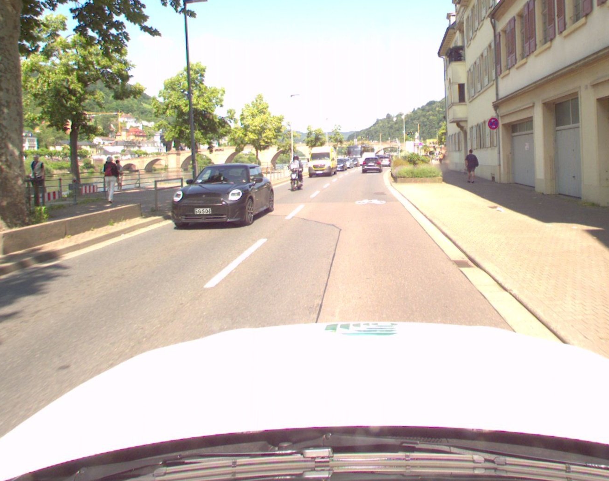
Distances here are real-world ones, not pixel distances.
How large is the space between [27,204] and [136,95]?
1329 centimetres

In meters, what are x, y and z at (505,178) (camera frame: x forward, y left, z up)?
(19.66, -9.26, 2.73)

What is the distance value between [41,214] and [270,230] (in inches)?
209

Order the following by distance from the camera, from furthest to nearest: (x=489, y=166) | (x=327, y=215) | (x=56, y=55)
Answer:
(x=489, y=166), (x=56, y=55), (x=327, y=215)

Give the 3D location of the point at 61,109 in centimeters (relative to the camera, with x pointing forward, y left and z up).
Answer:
(1877, 974, 529)

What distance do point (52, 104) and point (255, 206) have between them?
12342 mm

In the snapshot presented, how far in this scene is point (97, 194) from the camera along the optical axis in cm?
2103

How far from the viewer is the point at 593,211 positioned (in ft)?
33.2

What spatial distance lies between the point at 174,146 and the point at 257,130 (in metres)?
11.8

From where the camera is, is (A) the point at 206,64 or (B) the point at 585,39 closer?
(B) the point at 585,39

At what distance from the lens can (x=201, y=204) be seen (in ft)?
34.8

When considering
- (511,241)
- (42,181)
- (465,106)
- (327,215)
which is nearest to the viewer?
(511,241)

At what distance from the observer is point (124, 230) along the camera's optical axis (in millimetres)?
10439

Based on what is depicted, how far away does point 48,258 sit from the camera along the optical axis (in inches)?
306

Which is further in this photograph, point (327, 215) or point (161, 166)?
point (161, 166)

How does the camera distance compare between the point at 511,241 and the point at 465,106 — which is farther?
the point at 465,106

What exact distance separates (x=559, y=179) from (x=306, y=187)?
11999 mm

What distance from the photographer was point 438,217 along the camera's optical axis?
10479mm

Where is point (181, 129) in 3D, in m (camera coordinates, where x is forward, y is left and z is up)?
(32.31, 8.65, 7.85)

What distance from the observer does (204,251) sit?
7762mm

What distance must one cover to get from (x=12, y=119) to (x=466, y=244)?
30.8 ft

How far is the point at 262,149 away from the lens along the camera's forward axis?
44.1 metres

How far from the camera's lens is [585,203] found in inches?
449
